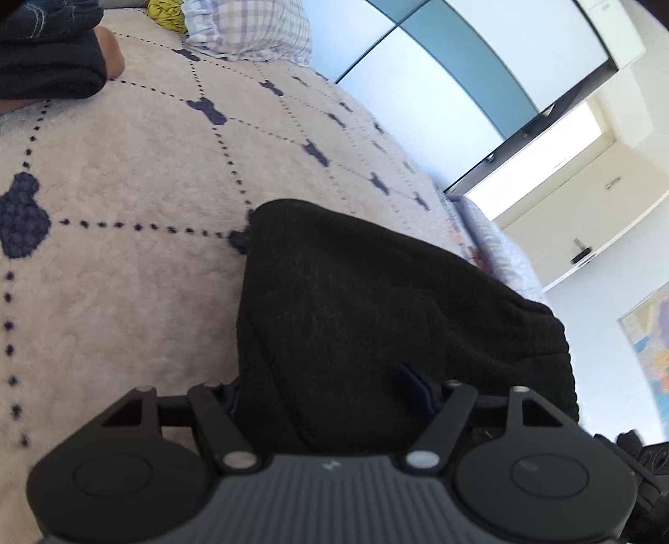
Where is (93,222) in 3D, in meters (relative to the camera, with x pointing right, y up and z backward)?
(-0.150, 0.046, -0.152)

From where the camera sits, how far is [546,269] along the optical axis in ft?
5.814

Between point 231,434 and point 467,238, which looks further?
point 467,238

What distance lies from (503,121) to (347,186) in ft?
4.748

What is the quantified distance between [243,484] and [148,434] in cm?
3.0

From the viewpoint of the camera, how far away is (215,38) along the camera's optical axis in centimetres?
40.8

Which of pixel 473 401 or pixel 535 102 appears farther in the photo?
pixel 535 102

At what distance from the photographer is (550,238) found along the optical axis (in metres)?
1.838

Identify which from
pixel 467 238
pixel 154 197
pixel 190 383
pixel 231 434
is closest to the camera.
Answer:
pixel 231 434

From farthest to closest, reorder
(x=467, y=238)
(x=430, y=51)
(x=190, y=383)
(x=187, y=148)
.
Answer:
(x=430, y=51) > (x=467, y=238) > (x=187, y=148) > (x=190, y=383)

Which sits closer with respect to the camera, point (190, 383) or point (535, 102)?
point (190, 383)

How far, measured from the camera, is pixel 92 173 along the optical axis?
16.3 centimetres

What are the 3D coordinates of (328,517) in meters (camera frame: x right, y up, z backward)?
(-0.001, -0.038, -0.044)

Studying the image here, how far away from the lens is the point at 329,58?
123.7 centimetres

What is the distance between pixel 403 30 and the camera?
1.083 meters

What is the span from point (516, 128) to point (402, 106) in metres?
0.657

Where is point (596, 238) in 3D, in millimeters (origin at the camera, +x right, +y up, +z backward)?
(1764, 378, -1500)

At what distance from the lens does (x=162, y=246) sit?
0.602 ft

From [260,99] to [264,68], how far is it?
24.0 cm

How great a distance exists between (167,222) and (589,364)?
2002 millimetres

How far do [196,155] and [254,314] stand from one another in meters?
0.206

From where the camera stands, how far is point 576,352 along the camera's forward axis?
1421mm

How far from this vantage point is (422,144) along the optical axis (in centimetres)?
148.6
